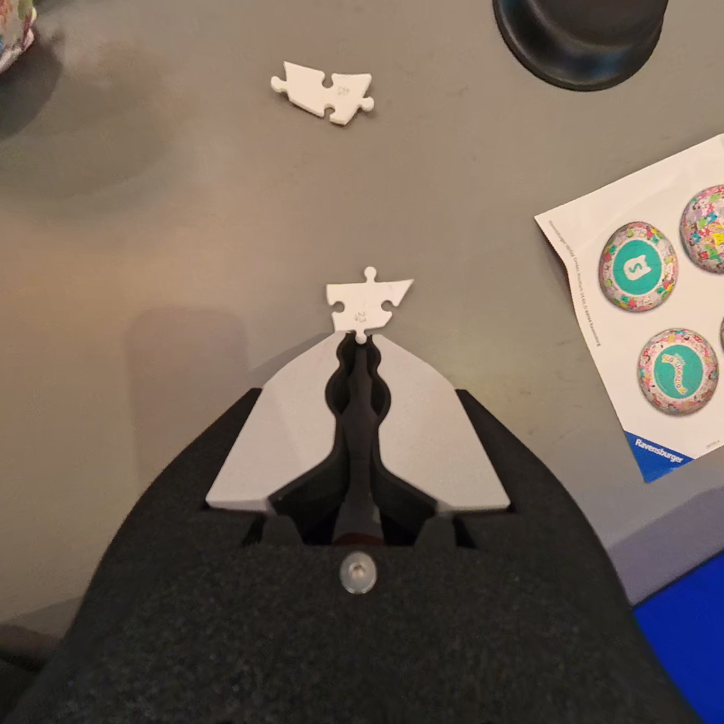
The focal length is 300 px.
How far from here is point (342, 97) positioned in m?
0.144

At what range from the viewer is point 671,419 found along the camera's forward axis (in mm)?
157

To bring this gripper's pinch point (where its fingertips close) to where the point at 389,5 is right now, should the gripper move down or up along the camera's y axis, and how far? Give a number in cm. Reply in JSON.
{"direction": "up", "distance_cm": 16.4}

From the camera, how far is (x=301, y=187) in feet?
0.475

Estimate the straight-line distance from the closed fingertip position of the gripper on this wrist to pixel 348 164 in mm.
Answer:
85

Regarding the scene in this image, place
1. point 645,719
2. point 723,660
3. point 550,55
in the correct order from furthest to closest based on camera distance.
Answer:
point 550,55 > point 723,660 > point 645,719

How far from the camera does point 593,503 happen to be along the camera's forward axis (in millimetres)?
154

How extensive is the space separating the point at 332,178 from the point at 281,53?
63 mm

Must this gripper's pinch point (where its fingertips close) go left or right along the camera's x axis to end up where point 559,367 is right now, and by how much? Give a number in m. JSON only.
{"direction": "right", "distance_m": 0.100}

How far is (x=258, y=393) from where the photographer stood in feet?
0.301

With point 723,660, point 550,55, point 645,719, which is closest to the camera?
point 645,719

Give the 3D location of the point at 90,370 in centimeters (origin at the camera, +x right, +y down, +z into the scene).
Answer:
(-12.1, 0.4, 13.6)

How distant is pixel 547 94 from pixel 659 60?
6.6cm

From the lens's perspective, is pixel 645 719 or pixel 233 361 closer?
pixel 645 719

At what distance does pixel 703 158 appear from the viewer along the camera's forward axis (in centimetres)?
15.9

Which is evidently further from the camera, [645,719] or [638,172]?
[638,172]

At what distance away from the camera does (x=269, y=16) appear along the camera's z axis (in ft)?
0.473

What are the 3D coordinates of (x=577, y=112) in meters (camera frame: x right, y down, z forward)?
(0.111, -0.128, 0.156)

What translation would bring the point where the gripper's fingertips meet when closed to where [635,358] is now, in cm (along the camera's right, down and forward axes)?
(14.1, 0.8, 1.4)

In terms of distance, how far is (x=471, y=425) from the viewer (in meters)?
0.082

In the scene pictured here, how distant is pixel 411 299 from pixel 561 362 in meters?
0.083

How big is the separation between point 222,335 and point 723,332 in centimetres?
25.5

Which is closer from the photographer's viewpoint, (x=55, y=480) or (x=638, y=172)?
(x=55, y=480)

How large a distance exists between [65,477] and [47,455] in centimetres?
1.2

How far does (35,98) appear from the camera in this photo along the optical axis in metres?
0.135

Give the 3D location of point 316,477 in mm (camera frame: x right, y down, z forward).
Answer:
(-10, 26, 68)
